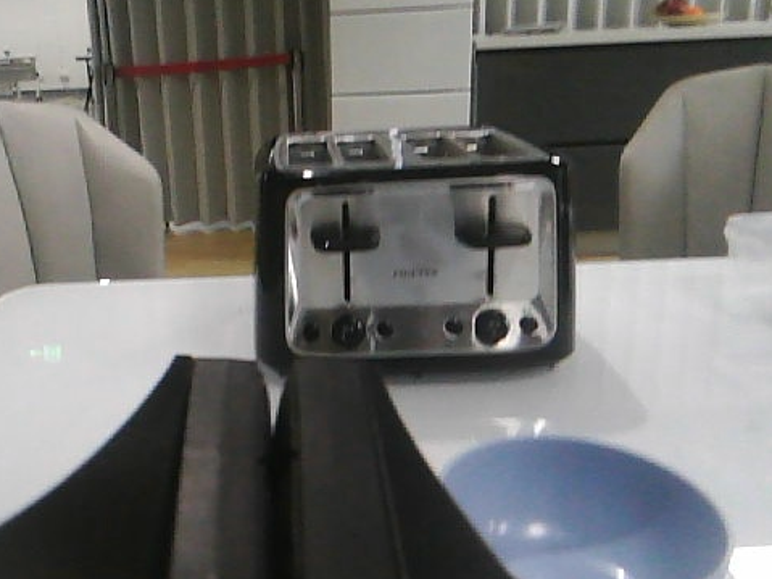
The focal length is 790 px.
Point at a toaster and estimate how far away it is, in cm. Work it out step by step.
Pixel: (413, 247)
Opposite edges: (257, 247), (571, 247)
Span in the image = 571 - 257 = 314 px
Physical span: about 24.8 cm
Depth = focal length * physical span / span in the image = 790 * 24.8 / 314 = 62.4 cm
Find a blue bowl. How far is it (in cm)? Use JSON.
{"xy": [618, 547], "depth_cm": 41.8}
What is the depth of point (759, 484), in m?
0.484
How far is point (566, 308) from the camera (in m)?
0.631
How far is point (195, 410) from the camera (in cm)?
9.9
